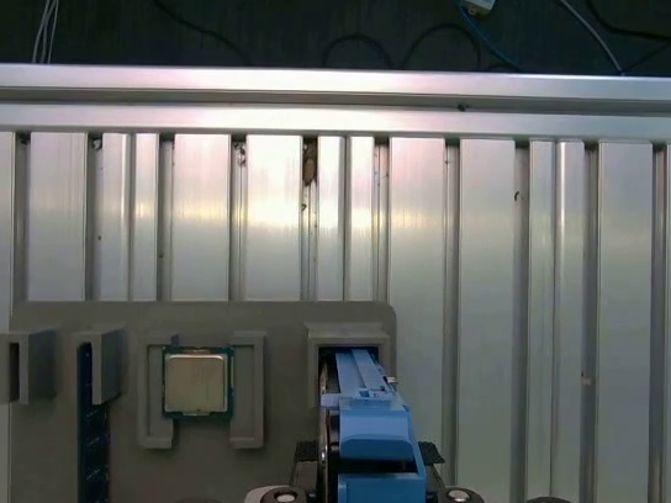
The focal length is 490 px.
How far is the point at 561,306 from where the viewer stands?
276mm

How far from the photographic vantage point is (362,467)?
0.384 feet

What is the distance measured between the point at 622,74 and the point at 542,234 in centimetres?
112.8

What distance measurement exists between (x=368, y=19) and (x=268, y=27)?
229 millimetres

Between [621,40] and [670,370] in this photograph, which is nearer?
[670,370]

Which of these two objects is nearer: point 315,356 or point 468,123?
point 315,356

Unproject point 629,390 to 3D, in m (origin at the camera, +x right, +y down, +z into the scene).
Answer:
(0.168, 0.079, 0.275)

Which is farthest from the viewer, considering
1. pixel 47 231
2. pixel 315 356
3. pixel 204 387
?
pixel 47 231

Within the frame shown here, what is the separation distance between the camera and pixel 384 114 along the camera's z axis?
0.28m

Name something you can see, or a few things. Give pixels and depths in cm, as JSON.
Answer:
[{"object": "square chip", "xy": [197, 381], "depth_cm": 24.6}, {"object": "disk", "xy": [370, 458], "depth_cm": 11.7}]

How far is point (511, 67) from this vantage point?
1155mm

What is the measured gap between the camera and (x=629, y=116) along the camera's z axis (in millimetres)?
282

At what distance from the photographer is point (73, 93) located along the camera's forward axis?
0.895 feet

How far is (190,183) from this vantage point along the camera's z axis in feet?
0.90

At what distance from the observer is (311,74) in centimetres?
27.6

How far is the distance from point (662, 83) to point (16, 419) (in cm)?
40.6

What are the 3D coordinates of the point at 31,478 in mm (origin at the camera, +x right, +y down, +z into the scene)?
(-164, 123, 254)

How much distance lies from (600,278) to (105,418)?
0.929 ft
